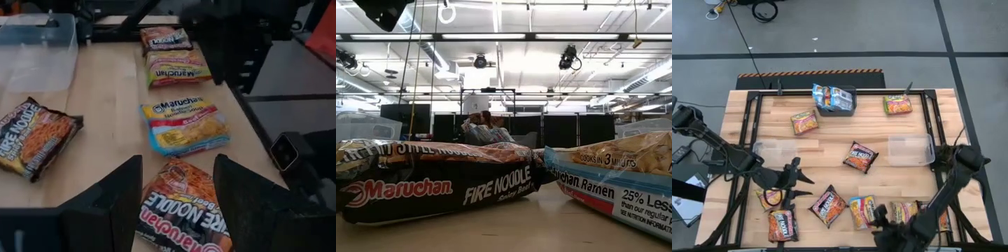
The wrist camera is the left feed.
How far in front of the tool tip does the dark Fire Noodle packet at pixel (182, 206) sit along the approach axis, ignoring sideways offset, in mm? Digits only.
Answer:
121
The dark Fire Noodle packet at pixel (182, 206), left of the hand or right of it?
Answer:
right
